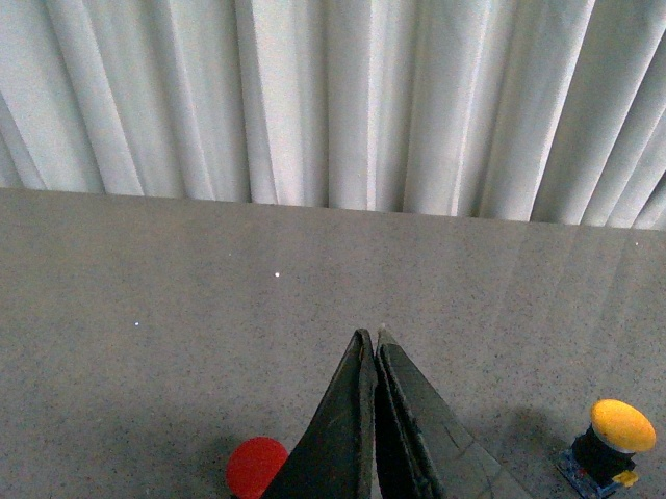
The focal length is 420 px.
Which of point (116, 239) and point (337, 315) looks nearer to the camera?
point (337, 315)

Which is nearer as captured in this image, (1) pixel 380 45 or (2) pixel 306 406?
(2) pixel 306 406

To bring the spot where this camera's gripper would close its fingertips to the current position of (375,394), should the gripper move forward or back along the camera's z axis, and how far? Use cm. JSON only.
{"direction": "back", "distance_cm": 2.2}

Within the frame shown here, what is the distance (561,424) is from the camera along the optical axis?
0.35 m

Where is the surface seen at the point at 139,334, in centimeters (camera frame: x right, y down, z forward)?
(-20.8, 8.5, 44.6)

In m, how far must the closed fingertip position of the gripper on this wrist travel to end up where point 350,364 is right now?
0.02

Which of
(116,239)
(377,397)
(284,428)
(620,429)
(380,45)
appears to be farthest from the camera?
(116,239)

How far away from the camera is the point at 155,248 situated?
23.53 inches

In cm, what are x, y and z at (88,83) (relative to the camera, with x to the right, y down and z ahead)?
(-35.7, -25.3, 60.3)

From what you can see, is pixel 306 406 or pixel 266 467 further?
pixel 306 406

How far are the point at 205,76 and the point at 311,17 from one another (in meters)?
0.18

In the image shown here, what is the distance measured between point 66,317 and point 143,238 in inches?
7.36

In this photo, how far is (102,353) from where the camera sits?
1.380ft

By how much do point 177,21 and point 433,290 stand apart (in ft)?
1.59

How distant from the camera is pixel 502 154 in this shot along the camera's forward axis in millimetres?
640

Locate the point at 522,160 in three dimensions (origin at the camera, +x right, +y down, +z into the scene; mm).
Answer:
(284, -142, 617)

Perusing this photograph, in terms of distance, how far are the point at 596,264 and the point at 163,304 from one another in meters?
0.57

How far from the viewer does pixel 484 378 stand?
39.4cm

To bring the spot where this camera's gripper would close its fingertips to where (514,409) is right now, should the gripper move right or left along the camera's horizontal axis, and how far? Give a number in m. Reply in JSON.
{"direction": "right", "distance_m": 0.152}

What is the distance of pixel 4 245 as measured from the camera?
60.0 centimetres

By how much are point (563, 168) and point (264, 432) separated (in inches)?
22.80

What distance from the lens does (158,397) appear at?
0.37 metres

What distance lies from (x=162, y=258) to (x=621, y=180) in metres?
0.69

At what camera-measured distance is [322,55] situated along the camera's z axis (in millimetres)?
587

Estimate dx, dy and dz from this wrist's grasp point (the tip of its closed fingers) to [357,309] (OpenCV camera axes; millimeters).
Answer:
(20, 41, 383)

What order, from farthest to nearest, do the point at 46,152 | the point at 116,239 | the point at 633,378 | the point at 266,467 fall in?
1. the point at 46,152
2. the point at 116,239
3. the point at 633,378
4. the point at 266,467

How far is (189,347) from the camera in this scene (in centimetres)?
43.0
